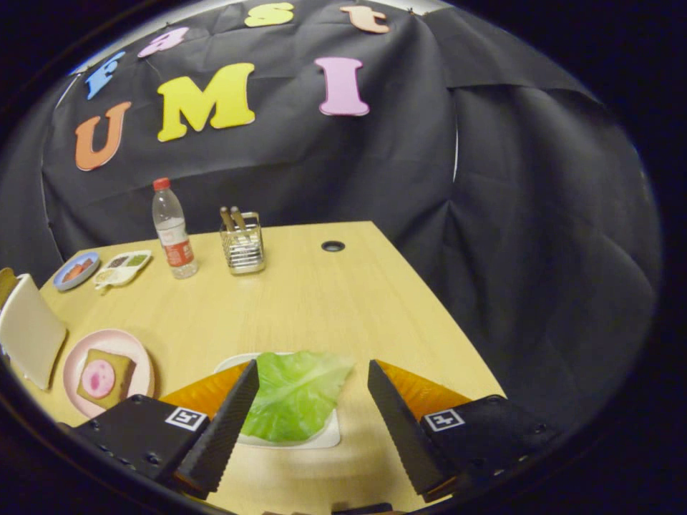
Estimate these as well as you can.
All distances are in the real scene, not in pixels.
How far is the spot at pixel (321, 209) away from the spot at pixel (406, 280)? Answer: approx. 491 millimeters
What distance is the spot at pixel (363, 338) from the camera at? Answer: approx. 299 millimeters
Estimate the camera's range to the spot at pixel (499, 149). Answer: approx. 497 millimeters
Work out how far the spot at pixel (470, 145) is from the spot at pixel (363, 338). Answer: approx. 766 millimeters
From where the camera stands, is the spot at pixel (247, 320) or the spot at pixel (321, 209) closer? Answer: the spot at pixel (247, 320)
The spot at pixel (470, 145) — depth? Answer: approx. 605 millimeters
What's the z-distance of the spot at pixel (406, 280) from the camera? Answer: approx. 429 millimeters
